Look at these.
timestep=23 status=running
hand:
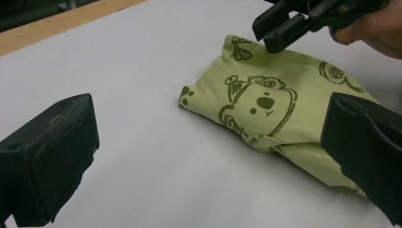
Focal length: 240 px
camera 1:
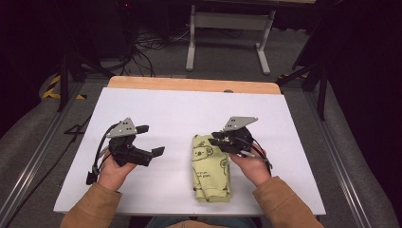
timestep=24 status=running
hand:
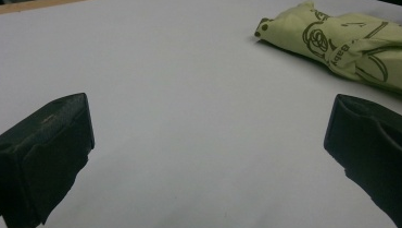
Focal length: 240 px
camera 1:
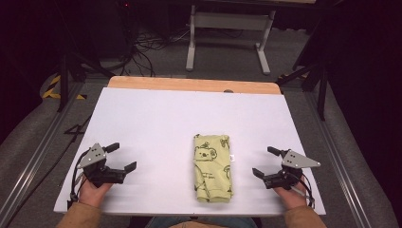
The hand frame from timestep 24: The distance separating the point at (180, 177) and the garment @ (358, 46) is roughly 203 mm.
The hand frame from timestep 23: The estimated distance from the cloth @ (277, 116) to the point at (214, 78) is 85 mm.
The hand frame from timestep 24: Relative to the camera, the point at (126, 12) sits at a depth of 328 mm.
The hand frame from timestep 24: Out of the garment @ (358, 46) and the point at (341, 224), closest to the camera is the point at (341, 224).
